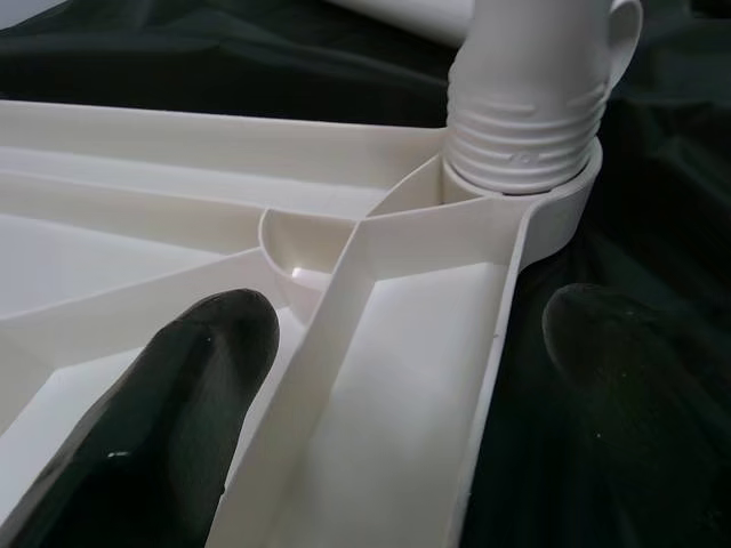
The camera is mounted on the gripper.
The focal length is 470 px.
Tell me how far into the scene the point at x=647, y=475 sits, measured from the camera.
around 7 centimetres
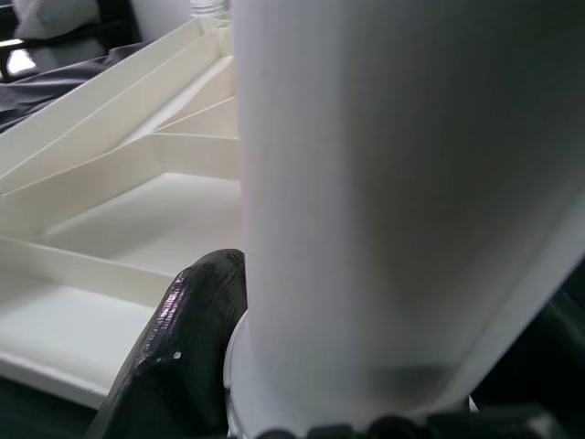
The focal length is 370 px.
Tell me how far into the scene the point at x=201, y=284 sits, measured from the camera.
around 7 centimetres
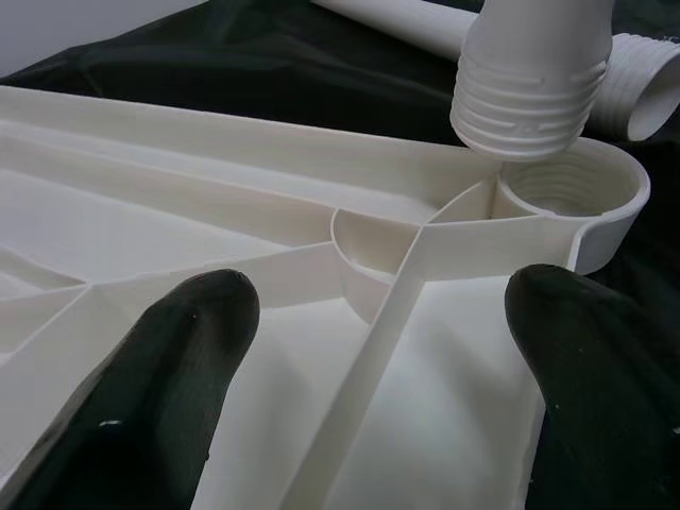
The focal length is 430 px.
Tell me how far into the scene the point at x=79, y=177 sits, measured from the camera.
around 26 centimetres
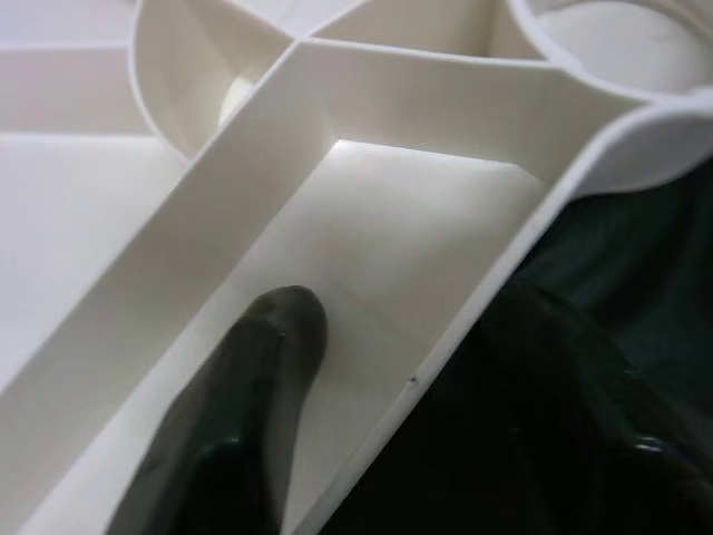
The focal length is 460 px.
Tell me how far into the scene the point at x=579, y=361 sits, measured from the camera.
around 6 centimetres
